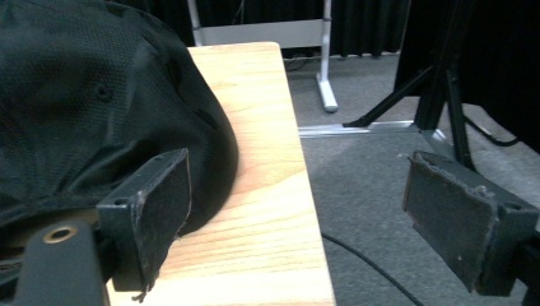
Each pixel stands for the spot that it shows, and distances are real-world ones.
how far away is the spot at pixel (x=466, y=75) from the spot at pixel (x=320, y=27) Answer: around 850 mm
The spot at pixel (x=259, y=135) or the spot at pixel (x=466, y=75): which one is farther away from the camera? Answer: the spot at pixel (x=466, y=75)
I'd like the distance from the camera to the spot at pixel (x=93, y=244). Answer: around 57 mm
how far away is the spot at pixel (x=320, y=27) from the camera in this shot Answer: around 1623 mm
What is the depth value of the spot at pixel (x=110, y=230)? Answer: around 63 mm
